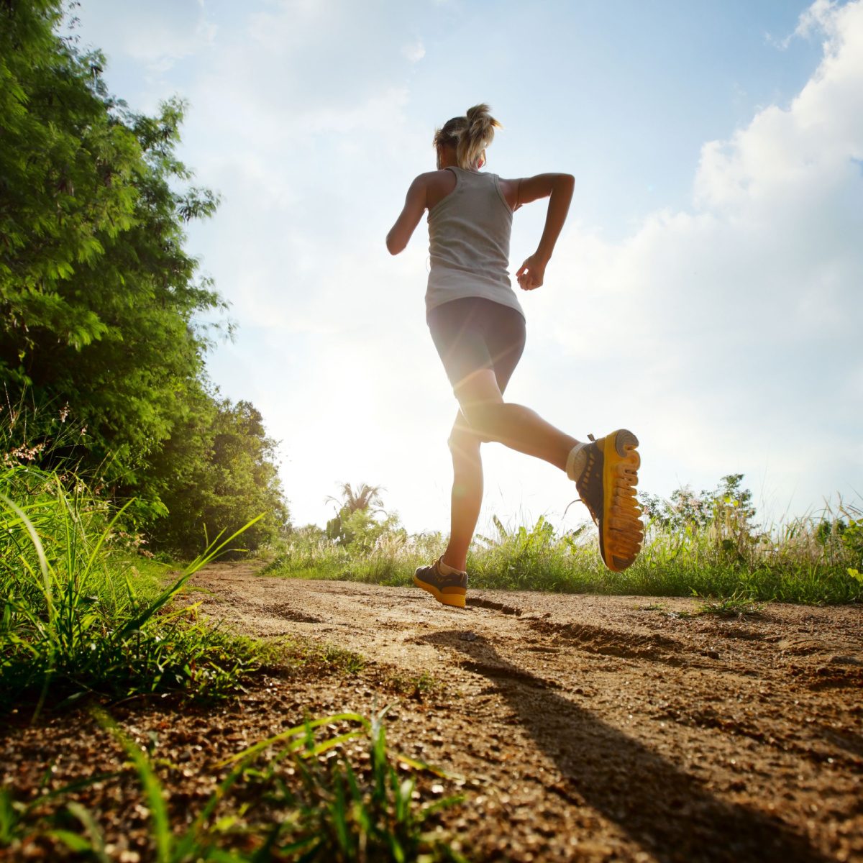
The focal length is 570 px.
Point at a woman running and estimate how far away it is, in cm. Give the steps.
Pixel: (497, 342)
Opposite edges: (452, 118), (614, 570)
Size in pixels = sqrt((614 - 452)**2 + (570 - 118)**2) = 480 px
Real size ~ 144.7 cm
Distance from the camera = focal length * real size / size in pixels = 570 * 144.7 / 480 = 171.8 cm
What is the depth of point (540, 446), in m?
1.459
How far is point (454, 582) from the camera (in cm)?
170.6
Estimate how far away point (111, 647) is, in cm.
90.1
